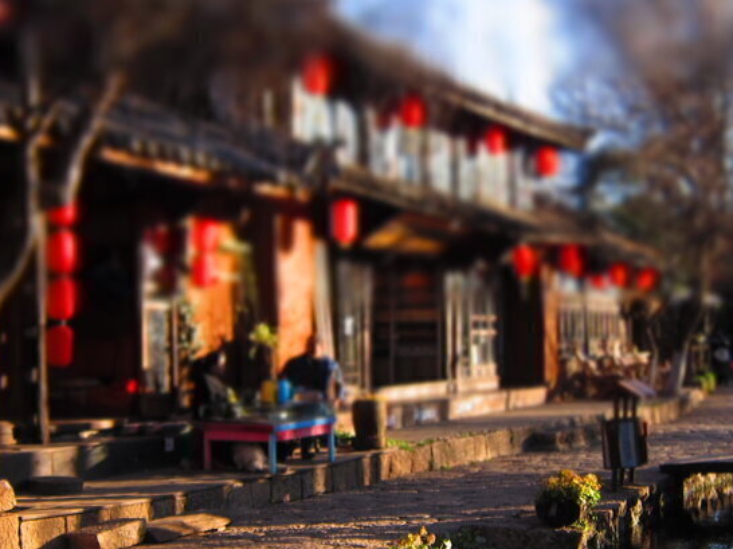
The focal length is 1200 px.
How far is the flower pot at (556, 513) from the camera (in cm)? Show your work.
Opposite edges: (535, 512), (583, 512)
Actual size ≈ 36.1 cm
Size in the image = 583 - 535 = 48 px
Distance = focal length × actual size / size in the image = 1200 × 36.1 / 48 = 902.5 cm
